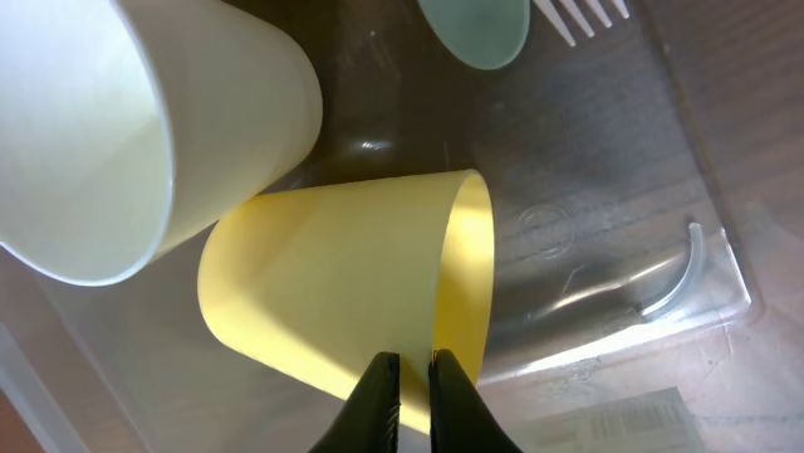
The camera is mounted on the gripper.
How much left-right adjustment before the fingers are lined up with the yellow cup in m? Answer: left: 0.013
How deep is the yellow cup relative to the fingertips, in the gripper's pointing direction in m? Answer: 0.015
What vertical offset, in the gripper frame, lies between the yellow cup and the gripper's approach axis in m? Answer: up: 0.018
